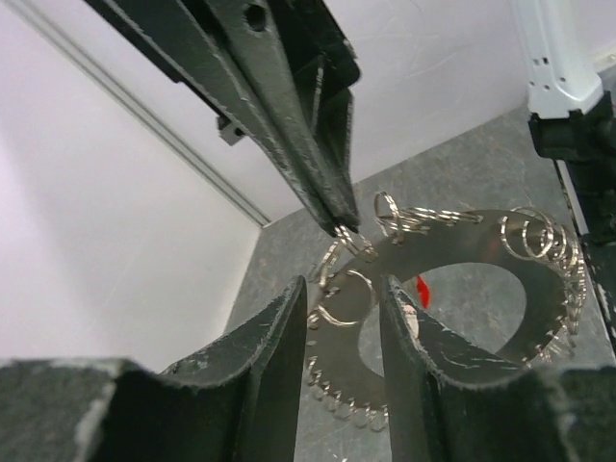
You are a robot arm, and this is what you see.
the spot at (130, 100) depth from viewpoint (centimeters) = 95.0
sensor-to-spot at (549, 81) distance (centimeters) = 41.4
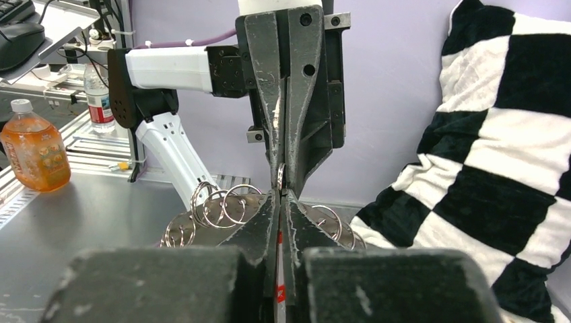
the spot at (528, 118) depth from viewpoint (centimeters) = 54.2
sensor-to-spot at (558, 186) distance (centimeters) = 53.1
